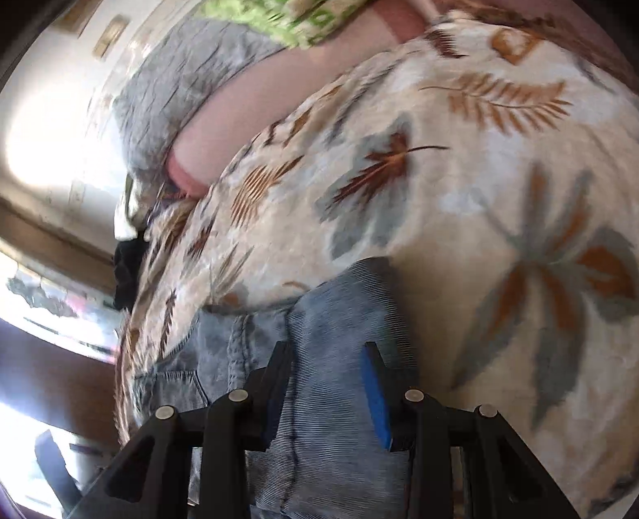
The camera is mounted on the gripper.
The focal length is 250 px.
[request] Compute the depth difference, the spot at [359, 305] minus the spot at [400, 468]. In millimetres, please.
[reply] Around 59 mm, I think.
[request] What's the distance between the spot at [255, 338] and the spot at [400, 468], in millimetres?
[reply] Close to 158 mm.
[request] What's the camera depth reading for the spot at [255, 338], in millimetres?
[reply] The spot at [255, 338] sits about 209 mm away.
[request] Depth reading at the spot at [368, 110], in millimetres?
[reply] Estimated at 287 mm.
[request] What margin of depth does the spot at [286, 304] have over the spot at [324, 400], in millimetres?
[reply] It's 77 mm deeper.
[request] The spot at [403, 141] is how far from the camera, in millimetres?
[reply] Approximately 219 mm.
